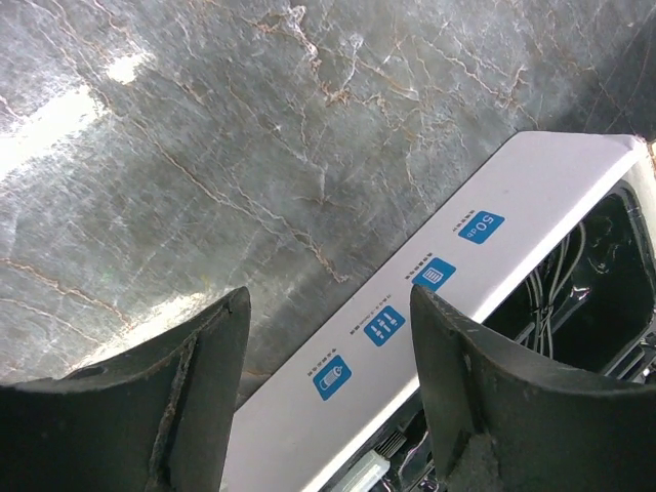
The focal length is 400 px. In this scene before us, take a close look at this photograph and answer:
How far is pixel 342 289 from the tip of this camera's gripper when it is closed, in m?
0.04

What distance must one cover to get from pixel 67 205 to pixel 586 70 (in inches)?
9.70

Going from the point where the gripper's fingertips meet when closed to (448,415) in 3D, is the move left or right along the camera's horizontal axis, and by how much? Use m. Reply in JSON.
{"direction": "right", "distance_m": 0.031}

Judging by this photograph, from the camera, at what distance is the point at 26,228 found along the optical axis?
13.5 centimetres

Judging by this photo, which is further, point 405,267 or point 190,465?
point 405,267

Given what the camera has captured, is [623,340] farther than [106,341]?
Yes

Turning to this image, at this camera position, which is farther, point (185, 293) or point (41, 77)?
point (185, 293)

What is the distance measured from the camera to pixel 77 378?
0.228 feet

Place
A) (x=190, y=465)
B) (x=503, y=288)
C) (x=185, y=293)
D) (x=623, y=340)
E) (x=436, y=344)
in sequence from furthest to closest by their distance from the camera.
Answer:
(x=623, y=340) → (x=185, y=293) → (x=503, y=288) → (x=436, y=344) → (x=190, y=465)

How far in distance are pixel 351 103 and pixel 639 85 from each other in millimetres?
179

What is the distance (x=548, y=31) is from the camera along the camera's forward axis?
0.19 meters

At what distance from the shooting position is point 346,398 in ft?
0.49

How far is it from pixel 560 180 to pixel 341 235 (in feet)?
0.30

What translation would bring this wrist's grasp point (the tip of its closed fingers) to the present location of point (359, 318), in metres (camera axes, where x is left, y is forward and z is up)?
(-0.013, 0.025, -0.012)

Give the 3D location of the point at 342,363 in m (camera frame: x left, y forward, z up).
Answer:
(-0.004, 0.162, -0.047)

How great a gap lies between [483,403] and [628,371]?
0.20 meters

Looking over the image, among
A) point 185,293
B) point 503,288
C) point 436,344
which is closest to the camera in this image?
point 436,344

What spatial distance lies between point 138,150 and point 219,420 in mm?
95

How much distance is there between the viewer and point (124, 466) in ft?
0.21

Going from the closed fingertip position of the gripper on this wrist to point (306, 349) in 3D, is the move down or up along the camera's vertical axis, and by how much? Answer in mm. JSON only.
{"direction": "down", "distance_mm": 28}

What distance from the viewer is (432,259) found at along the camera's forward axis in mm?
172

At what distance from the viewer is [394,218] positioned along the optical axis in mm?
190

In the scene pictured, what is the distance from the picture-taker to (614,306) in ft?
0.66

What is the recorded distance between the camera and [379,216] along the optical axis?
186 mm

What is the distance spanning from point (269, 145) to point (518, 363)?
4.64 inches

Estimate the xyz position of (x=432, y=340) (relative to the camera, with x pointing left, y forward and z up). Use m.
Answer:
(-0.029, 0.119, -0.028)

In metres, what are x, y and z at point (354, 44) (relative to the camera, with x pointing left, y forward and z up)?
(-0.008, 0.158, 0.080)
